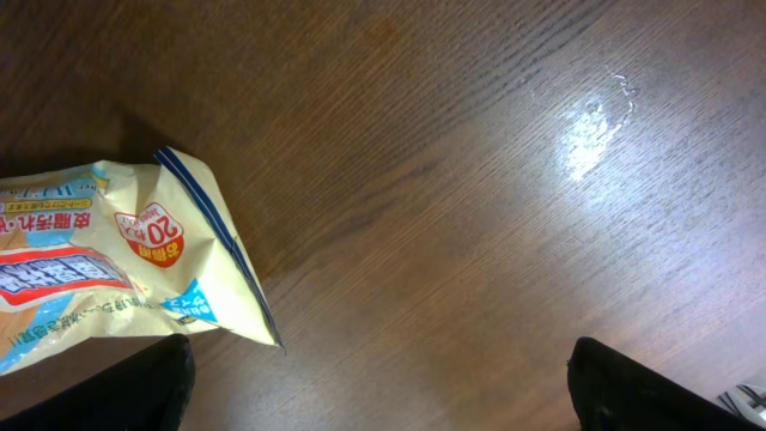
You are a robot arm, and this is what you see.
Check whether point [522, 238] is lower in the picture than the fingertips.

No.

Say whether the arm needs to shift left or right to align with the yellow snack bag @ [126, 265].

Easy: left.

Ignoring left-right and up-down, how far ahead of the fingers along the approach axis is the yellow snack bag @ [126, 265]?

About 9.0 centimeters along the axis.

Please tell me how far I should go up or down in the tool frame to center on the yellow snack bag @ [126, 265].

Move the gripper 3.1 centimeters down.

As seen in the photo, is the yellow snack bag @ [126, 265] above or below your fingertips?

The yellow snack bag @ [126, 265] appears above the fingertips in the photo.

